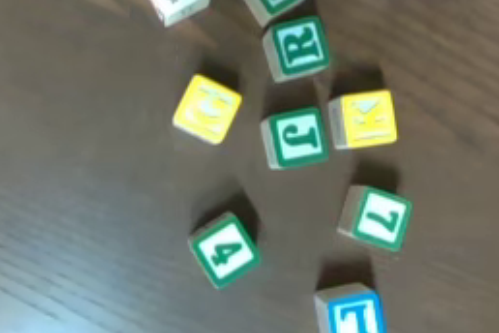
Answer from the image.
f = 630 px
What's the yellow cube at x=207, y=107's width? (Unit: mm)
30
